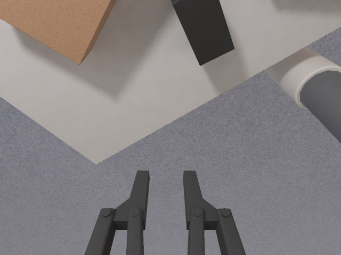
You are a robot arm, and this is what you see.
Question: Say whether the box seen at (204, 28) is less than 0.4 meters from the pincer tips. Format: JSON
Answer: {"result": true}

